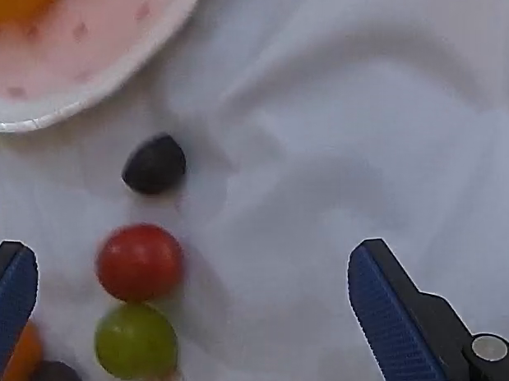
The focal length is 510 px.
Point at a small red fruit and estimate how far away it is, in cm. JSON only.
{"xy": [140, 262], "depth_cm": 17.1}
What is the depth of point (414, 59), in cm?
15.4
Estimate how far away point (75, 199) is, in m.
0.210
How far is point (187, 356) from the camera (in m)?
0.173
